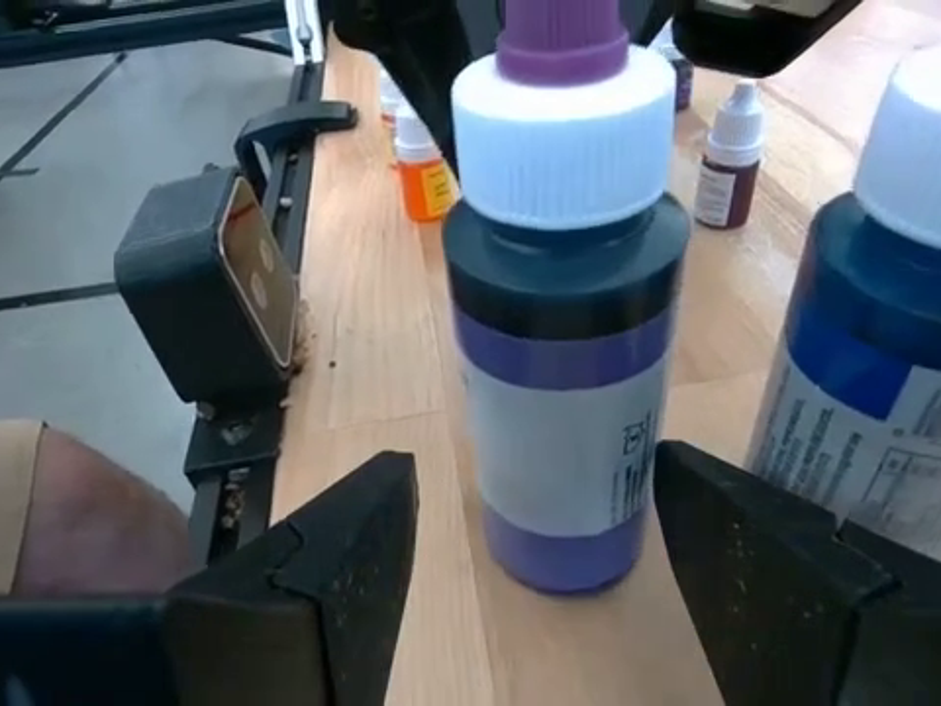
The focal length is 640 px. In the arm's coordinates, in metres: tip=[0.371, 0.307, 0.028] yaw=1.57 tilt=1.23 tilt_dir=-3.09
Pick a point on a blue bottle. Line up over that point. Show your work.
Blue bottle: pixel (934, 373)
Spot straight below the gripper: (539, 464)
Gap right in the picture: about 0.046 m
Gap up in the picture: about -0.018 m, after correcting for the viewing angle (in raw pixels, the point is above the landing spot)
Picture right, in the arm's axes = (cos(yaw), sin(yaw)) = (cos(1.57), sin(1.57)) = (0.001, 1.000)
Picture up, in the arm's axes = (-sin(yaw), cos(yaw)) = (-1.000, 0.001)
Move = gap right * picture right + gap up * picture up = 0.046 * (0.001, 1.000) + (-0.018) * (-1.000, 0.001) = (0.018, 0.046) m
New position = tip + move = (0.371, 0.307) + (0.018, 0.046) = (0.389, 0.353) m
Distance to move = sqrt(0.018^2 + 0.046^2) = 0.049 m
Already lined up (within 0.02 m)? 0.049 >= 0.02, so no
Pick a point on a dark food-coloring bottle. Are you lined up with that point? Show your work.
Dark food-coloring bottle: pixel (567, 224)
Spot straight below the gripper: (539, 464)
Gap right in the picture: about 0.007 m
Gap up in the picture: about 0.000 m
Picture right, in the arm's axes = (cos(yaw), sin(yaw)) = (cos(1.57), sin(1.57)) = (0.001, 1.000)
Picture up, in the arm's axes = (-sin(yaw), cos(yaw)) = (-1.000, 0.001)
Move = gap right * picture right + gap up * picture up = 0.007 * (0.001, 1.000) + 0.000 * (-1.000, 0.001) = (0.000, 0.007) m
New position = tip + move = (0.371, 0.307) + (0.000, 0.007) = (0.371, 0.314) m
Distance to move = sqrt(0.000^2 + 0.007^2) = 0.007 m
Lined up (within 0.02 m)? 0.007 < 0.02, so yes
